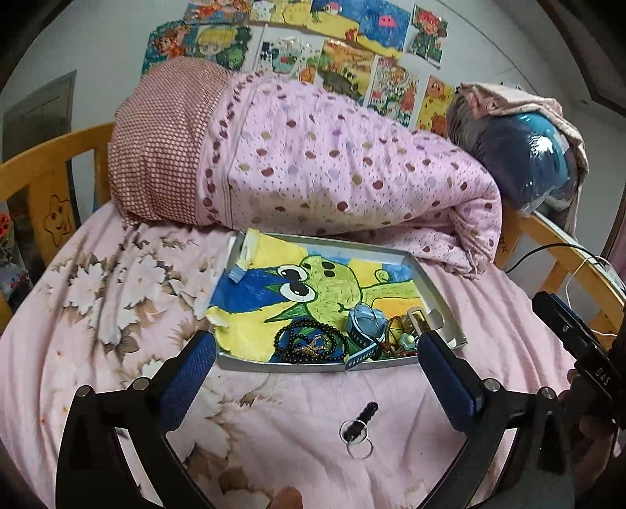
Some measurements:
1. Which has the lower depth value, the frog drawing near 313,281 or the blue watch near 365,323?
Closer: the blue watch
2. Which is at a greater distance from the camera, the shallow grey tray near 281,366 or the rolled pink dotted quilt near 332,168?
It's the rolled pink dotted quilt.
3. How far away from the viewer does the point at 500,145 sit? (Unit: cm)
Around 43.8 cm.
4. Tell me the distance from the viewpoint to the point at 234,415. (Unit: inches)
About 7.7 in.
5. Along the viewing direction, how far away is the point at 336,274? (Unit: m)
Approximately 0.421 m.
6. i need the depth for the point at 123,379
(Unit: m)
Approximately 0.170 m.
